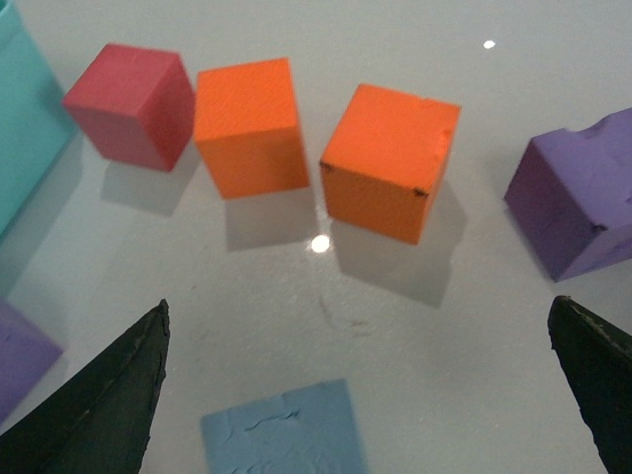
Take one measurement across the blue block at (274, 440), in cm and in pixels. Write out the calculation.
True size ≈ 5.9 cm
Edge pixels: (204, 452), (356, 428)
Apparent size = sqrt((356 - 204)^2 + (452 - 428)^2) = 154 px
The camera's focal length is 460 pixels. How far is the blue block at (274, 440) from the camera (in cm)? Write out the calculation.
Distance = focal length * true size / apparent size = 460 * 5.9 / 154 = 17.6 cm
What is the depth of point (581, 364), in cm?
8.8
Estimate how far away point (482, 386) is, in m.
0.23
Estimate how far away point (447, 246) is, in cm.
27.9
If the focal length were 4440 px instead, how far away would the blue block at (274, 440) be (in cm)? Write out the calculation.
Distance = focal length * true size / apparent size = 4440 * 5.9 / 154 = 170.1 cm
